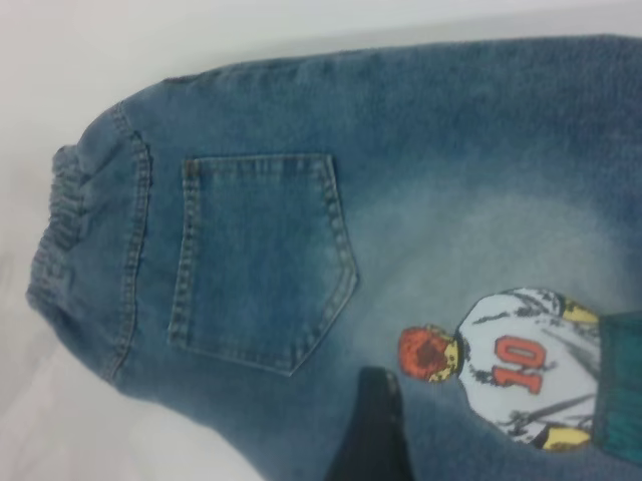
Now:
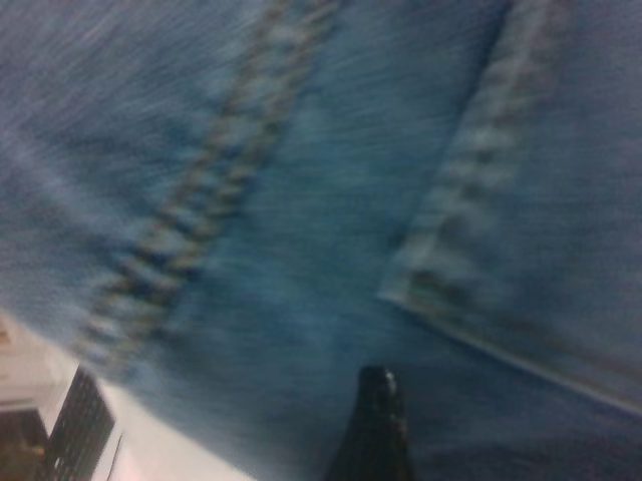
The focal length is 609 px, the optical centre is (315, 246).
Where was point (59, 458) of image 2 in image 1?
out of view
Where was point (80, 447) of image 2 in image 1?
out of view
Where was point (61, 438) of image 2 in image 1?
out of view
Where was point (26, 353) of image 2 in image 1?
out of view
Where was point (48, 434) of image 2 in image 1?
out of view
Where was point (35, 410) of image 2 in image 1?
out of view
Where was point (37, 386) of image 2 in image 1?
out of view
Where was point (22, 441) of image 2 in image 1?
out of view
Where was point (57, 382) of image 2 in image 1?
out of view
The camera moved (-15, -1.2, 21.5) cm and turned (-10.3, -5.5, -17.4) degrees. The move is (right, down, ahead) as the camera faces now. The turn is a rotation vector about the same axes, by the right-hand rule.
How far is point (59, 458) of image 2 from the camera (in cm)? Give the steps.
Match in image 1: out of view, so can't triangulate
Depth by eye ≈ 107.5 cm
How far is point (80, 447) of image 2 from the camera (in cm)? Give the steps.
Match in image 1: out of view, so can't triangulate
Depth by eye ≈ 103.6 cm
